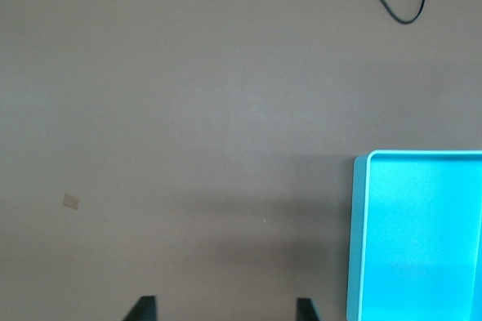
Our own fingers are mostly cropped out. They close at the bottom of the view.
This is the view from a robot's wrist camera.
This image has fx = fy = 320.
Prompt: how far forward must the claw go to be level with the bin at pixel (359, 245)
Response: About 12.5 inches

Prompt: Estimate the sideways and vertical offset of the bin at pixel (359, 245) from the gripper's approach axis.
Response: Right by 7.2 inches and down by 2.0 inches

